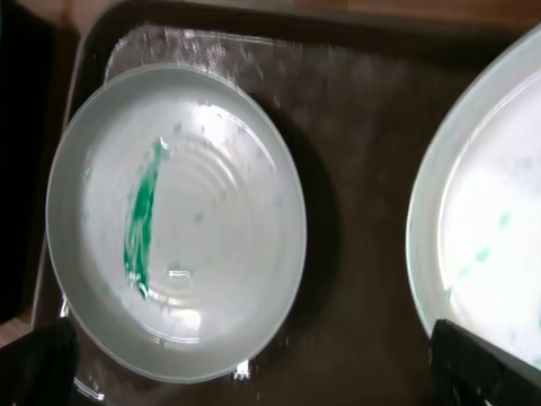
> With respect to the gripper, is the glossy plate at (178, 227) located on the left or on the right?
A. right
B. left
B
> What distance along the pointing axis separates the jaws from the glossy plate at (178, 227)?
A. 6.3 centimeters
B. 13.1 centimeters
B
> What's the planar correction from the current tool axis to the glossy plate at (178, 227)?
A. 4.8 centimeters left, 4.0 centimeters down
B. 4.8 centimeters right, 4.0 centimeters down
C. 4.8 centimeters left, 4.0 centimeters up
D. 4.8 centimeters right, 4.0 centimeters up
A
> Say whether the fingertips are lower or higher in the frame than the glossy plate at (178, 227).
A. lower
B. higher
A
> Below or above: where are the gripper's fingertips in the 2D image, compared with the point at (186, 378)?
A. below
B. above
B
